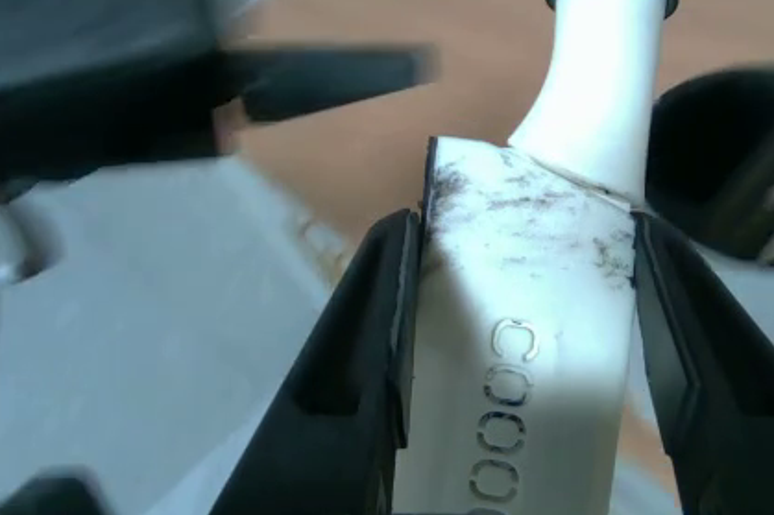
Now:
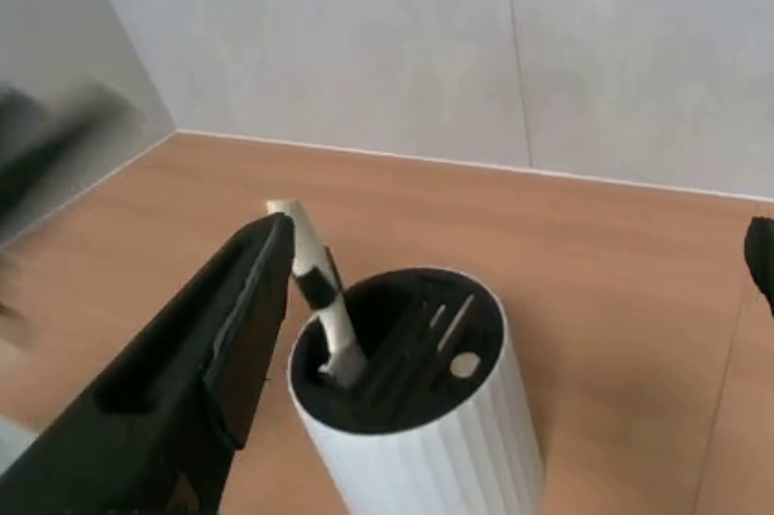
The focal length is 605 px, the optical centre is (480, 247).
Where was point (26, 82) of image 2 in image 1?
out of view
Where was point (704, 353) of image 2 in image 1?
out of view
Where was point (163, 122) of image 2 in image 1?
out of view
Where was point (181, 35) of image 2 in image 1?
out of view
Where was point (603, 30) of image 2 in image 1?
out of view
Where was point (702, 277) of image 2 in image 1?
out of view
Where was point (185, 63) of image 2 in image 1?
out of view
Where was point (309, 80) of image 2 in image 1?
out of view
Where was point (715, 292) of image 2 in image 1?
out of view
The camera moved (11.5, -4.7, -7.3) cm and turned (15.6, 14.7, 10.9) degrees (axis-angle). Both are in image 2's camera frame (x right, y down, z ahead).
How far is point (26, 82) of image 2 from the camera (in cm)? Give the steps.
In image 1: out of view, so can't triangulate
Estimated depth ≈ 95.7 cm
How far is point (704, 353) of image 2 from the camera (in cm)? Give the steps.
In image 1: out of view, so can't triangulate
Estimated depth ≈ 57.9 cm
